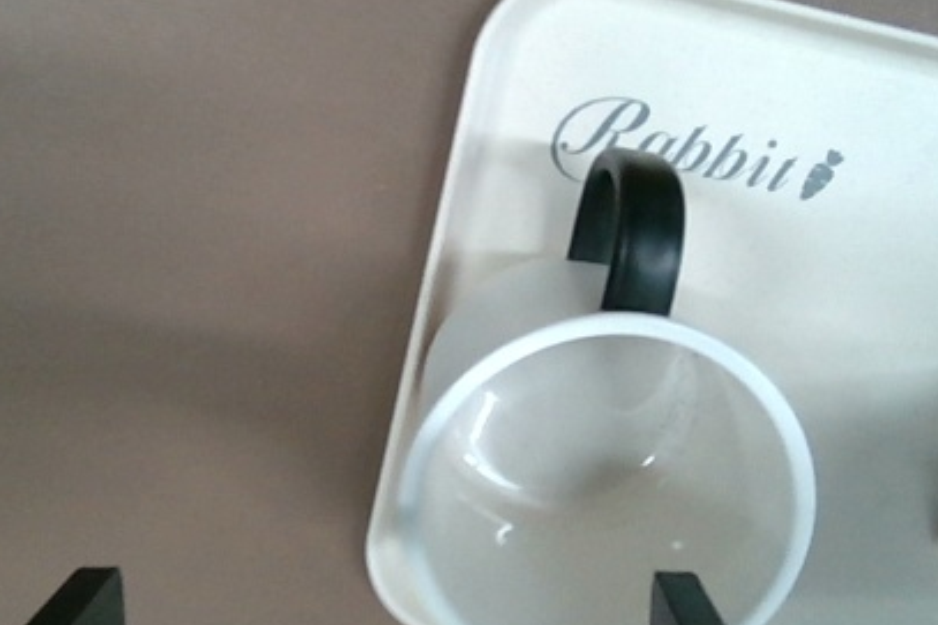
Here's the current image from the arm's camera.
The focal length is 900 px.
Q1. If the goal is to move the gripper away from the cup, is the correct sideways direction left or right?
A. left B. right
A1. A. left

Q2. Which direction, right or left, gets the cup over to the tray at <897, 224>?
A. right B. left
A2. A. right

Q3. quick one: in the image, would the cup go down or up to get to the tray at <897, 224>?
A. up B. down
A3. A. up

